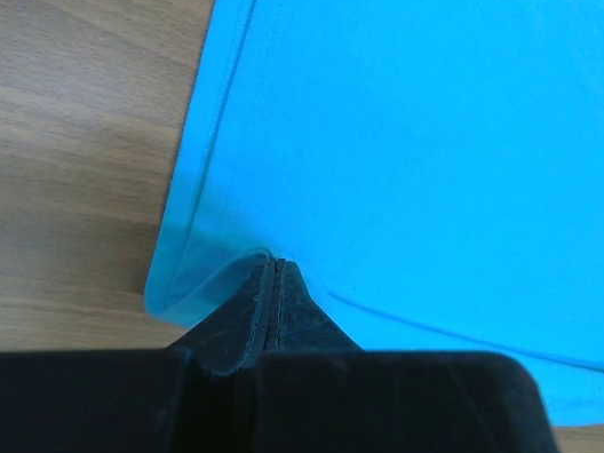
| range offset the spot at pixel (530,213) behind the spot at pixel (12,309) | 10.4 centimetres. |
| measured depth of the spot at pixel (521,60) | 25.8 centimetres. |
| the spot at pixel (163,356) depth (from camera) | 3.5 centimetres. |
